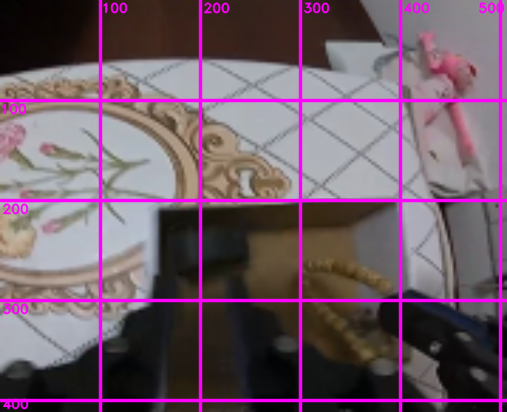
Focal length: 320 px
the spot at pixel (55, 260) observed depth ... 20.9 cm
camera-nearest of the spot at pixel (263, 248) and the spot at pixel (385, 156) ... The spot at pixel (263, 248)
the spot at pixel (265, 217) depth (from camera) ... 22.4 cm
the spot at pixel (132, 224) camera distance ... 23.4 cm
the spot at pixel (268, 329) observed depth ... 9.4 cm
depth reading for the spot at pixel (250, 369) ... 7.7 cm
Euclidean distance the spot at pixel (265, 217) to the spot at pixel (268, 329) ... 13.4 cm
